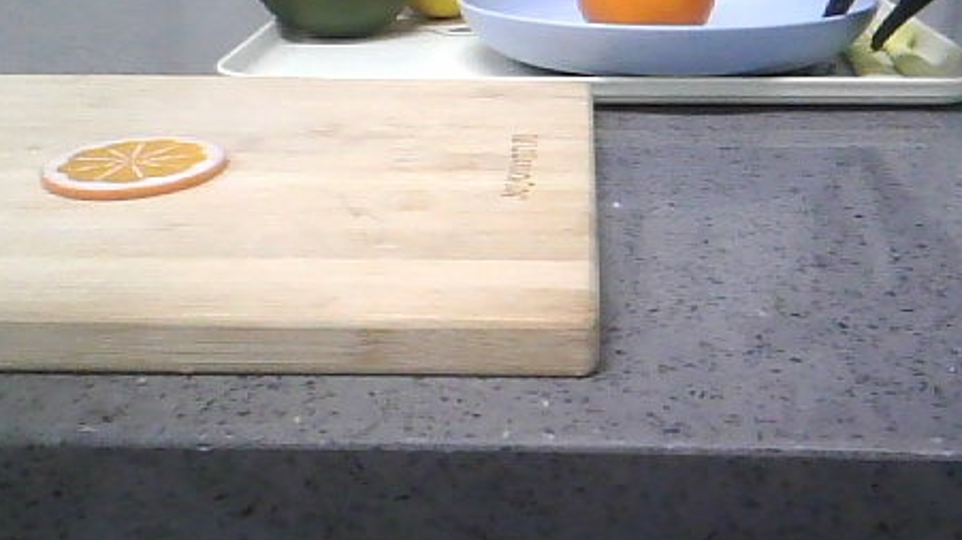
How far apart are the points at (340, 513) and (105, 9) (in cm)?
73.1
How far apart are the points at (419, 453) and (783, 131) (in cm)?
30.4
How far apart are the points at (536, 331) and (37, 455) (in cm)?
12.2
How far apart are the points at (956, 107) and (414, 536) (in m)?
0.358
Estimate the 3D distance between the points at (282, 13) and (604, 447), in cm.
43.6
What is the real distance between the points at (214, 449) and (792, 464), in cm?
13.5
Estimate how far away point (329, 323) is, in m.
0.265
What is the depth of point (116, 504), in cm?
25.3
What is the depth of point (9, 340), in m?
0.268
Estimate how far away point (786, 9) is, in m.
0.628
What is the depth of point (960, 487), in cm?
24.7
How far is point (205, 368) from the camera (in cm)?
26.8
